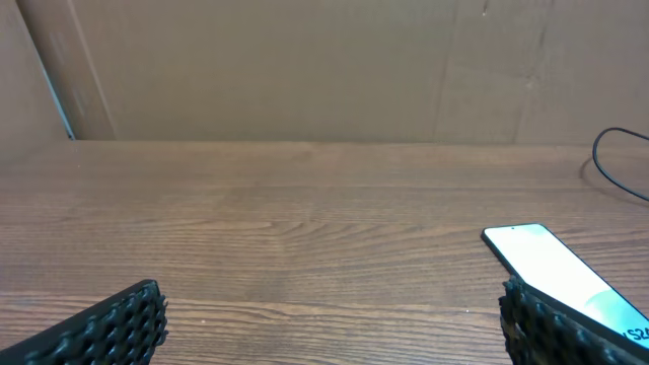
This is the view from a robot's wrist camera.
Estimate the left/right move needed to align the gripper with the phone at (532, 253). Right: 21.6 centimetres
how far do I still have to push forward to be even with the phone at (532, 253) About 20.3 centimetres
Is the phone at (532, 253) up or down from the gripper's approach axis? Down
